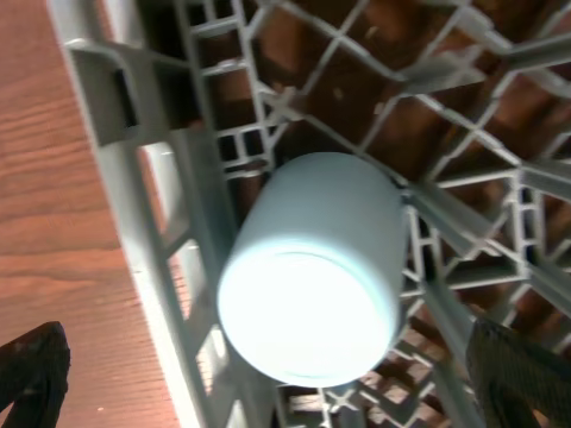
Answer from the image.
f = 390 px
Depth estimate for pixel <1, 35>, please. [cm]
20.7 centimeters.

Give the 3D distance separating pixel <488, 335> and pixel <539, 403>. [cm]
1.7 centimeters.

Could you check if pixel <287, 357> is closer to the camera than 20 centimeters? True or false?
True.

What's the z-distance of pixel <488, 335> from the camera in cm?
8.4 centimeters.

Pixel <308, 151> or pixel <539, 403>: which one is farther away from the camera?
Pixel <308, 151>.

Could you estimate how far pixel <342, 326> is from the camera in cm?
11.7 centimeters.

